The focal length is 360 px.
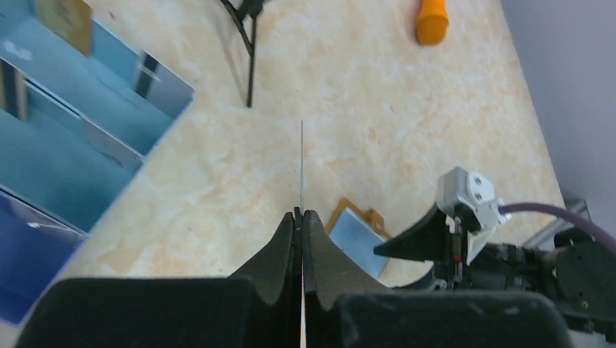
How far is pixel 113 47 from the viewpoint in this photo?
0.32 m

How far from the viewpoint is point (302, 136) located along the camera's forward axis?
46.5 cm

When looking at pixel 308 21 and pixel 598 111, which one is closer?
pixel 308 21

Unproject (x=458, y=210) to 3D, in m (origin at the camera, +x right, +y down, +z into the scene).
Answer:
(0.127, 0.031, 0.310)

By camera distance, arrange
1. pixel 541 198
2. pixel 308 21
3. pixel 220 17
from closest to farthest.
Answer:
pixel 220 17 → pixel 308 21 → pixel 541 198

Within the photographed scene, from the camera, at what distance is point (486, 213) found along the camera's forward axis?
1.003ft

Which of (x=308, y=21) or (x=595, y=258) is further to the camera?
(x=308, y=21)

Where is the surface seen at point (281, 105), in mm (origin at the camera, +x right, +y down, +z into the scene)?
(-34, -86, 456)

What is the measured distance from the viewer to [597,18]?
0.66 m

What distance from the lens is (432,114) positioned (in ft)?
1.93

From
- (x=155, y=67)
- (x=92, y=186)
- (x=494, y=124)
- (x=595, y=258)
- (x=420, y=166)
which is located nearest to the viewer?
(x=595, y=258)

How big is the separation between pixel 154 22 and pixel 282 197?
242 mm

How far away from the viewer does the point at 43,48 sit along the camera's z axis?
1.088 ft

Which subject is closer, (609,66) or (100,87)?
(100,87)

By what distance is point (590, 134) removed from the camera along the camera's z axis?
726 mm

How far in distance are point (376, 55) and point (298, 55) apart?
0.14 metres

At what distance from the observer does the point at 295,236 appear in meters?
0.11

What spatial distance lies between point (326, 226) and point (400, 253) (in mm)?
96

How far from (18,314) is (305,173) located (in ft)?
1.01

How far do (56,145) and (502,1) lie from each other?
0.83 meters

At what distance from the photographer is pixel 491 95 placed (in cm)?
67.1

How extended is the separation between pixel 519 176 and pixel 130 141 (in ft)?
2.16

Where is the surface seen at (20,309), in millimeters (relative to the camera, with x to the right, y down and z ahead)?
(-223, 106, 276)
